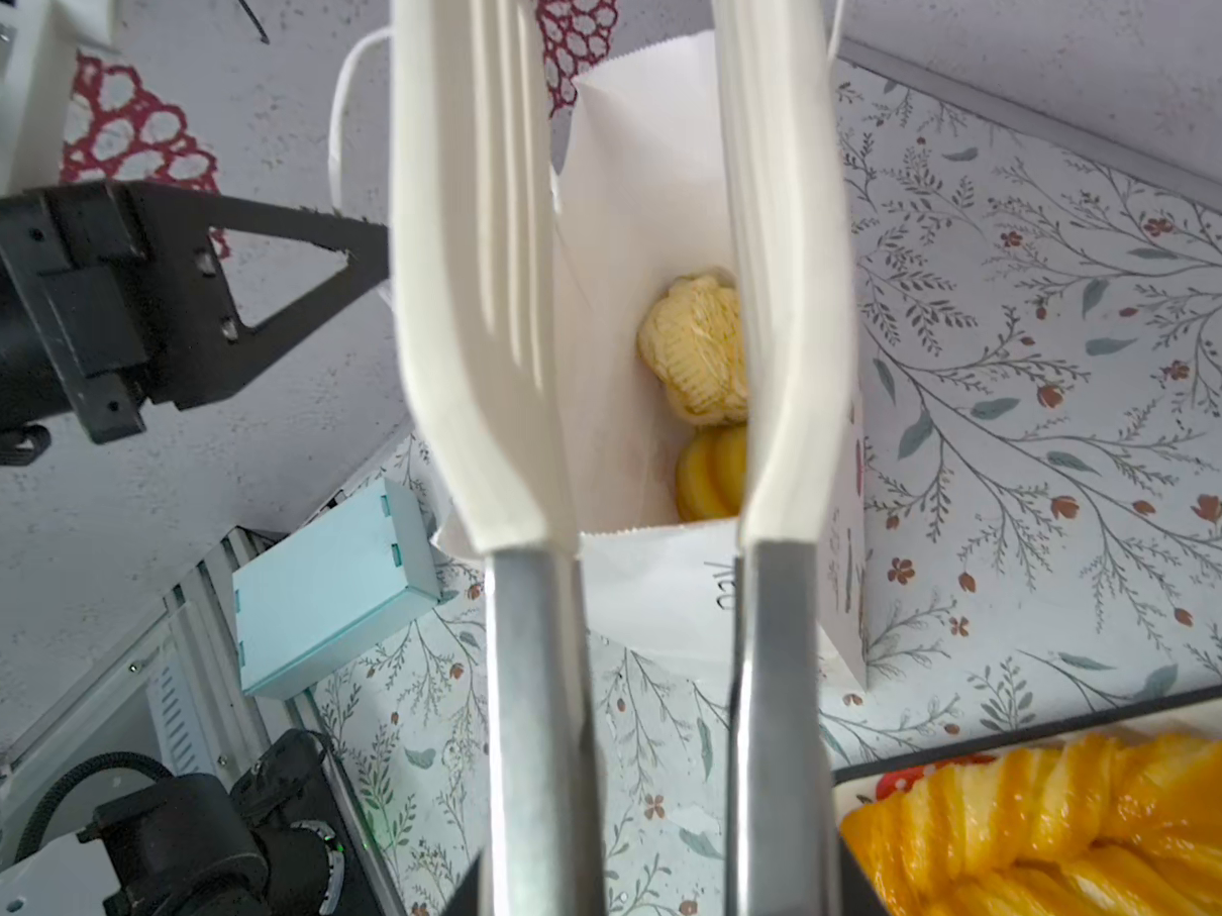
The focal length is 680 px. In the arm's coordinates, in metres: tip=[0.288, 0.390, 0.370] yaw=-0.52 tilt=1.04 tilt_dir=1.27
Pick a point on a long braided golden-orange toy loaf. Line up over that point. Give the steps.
Long braided golden-orange toy loaf: at (1060, 857)
Going straight down, the gripper lands at: (659, 835)
Offset right in the image ≈ 0.092 m
Offset up in the image ≈ 0.001 m
Image right, in the arm's axes = (cos(yaw), sin(yaw)) = (cos(-0.52), sin(-0.52)) = (0.868, -0.497)
Image up, in the arm's axes = (-sin(yaw), cos(yaw)) = (0.497, 0.868)
Move = offset right · image right + offset up · image up = 0.092 · (0.868, -0.497) + 0.001 · (0.497, 0.868) = (0.080, -0.045) m
New position = tip + move = (0.288, 0.390) + (0.080, -0.045) = (0.368, 0.345) m
Length of the move = √(0.080² + (-0.045)²) = 0.092 m
Lined up before moving (within 0.02 m)? 0.092 ≥ 0.02, so no
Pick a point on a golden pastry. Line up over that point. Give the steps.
Golden pastry: at (690, 331)
Going straight down, the gripper lands at: (659, 835)
Offset right in the image ≈ -0.046 m, ignoring height (the point only appears right of the landing spot because of the viewpoint)
Offset up in the image ≈ 0.236 m
Image right, in the arm's axes = (cos(yaw), sin(yaw)) = (cos(-0.52), sin(-0.52)) = (0.868, -0.497)
Image up, in the arm's axes = (-sin(yaw), cos(yaw)) = (0.497, 0.868)
Move = offset right · image right + offset up · image up = -0.046 · (0.868, -0.497) + 0.236 · (0.497, 0.868) = (0.077, 0.228) m
New position = tip + move = (0.288, 0.390) + (0.077, 0.228) = (0.365, 0.618) m
Length of the move = √(0.077² + 0.228²) = 0.241 m
Lined up before moving (within 0.02 m)? 0.241 ≥ 0.02, so no
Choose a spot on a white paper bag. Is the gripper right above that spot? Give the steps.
White paper bag: at (643, 180)
Going straight down, the gripper lands at: (659, 835)
Offset right in the image ≈ -0.050 m
Offset up in the image ≈ 0.278 m
Image right, in the arm's axes = (cos(yaw), sin(yaw)) = (cos(-0.52), sin(-0.52)) = (0.868, -0.497)
Image up, in the arm's axes = (-sin(yaw), cos(yaw)) = (0.497, 0.868)
Move = offset right · image right + offset up · image up = -0.050 · (0.868, -0.497) + 0.278 · (0.497, 0.868) = (0.095, 0.266) m
New position = tip + move = (0.288, 0.390) + (0.095, 0.266) = (0.383, 0.656) m
Length of the move = √(0.095² + 0.266²) = 0.282 m
Lined up (within 0.02 m)? 0.282 ≥ 0.02, so no
